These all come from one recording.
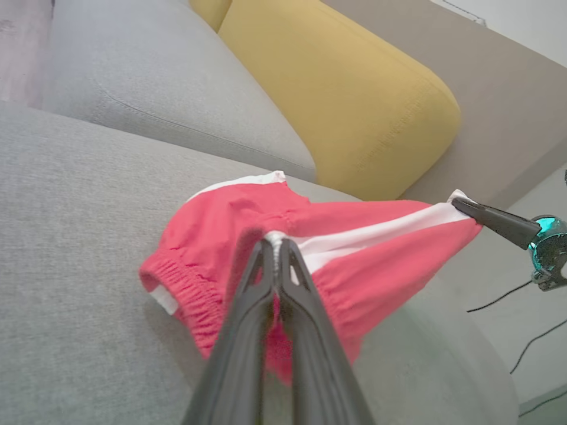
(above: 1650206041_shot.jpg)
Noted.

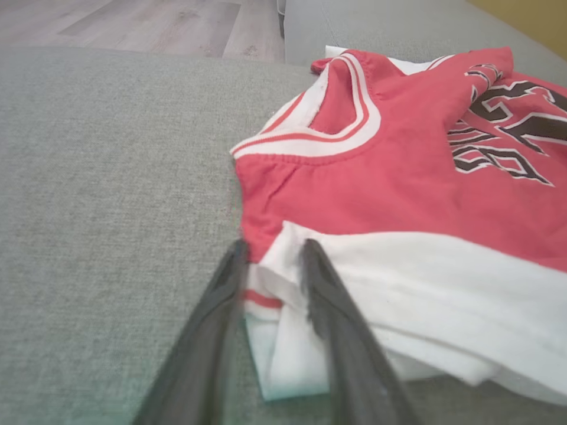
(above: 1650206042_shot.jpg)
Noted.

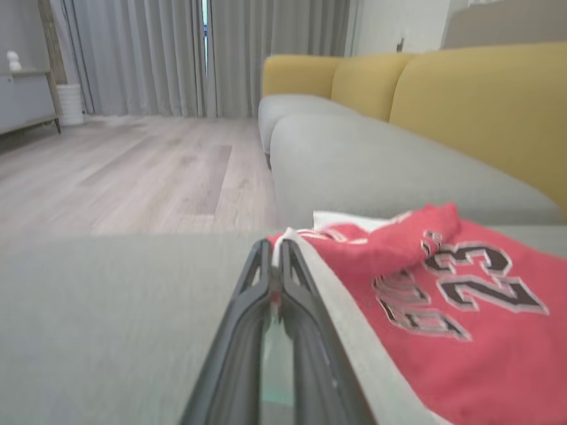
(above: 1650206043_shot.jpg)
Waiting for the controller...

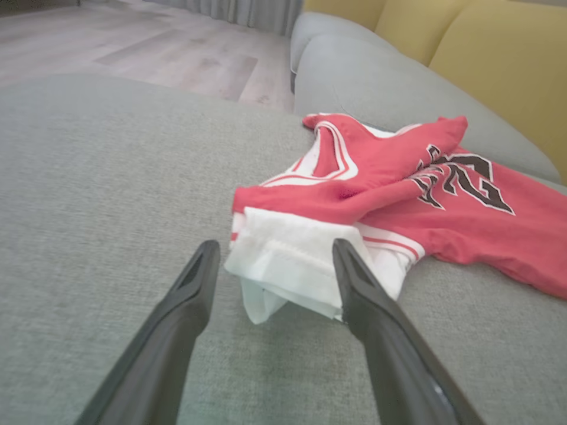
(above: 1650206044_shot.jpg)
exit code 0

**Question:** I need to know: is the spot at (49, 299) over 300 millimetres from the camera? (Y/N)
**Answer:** N.

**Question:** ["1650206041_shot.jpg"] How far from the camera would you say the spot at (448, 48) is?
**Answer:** Estimated at 934 millimetres.

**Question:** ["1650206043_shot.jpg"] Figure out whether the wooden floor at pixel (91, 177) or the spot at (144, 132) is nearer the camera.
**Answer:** The closer one is the wooden floor at pixel (91, 177).

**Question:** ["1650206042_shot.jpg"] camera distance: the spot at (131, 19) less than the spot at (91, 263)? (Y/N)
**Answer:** N.

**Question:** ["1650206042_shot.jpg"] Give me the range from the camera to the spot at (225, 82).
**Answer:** That's 229 millimetres.

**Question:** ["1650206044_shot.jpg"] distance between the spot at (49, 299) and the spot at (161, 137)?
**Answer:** Around 163 millimetres, point to point.

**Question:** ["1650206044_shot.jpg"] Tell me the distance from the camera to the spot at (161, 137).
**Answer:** The camera is 248 millimetres from the spot at (161, 137).

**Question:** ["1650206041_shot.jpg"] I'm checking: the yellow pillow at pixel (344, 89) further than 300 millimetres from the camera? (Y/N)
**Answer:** Y.

